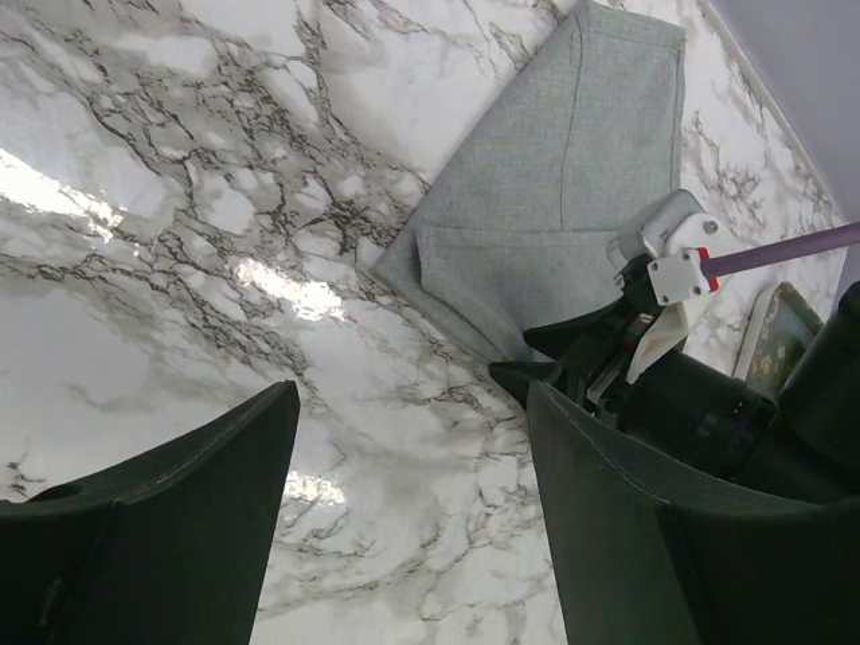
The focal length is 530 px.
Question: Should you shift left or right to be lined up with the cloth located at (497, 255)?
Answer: right

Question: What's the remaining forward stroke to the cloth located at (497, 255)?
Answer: 186 mm

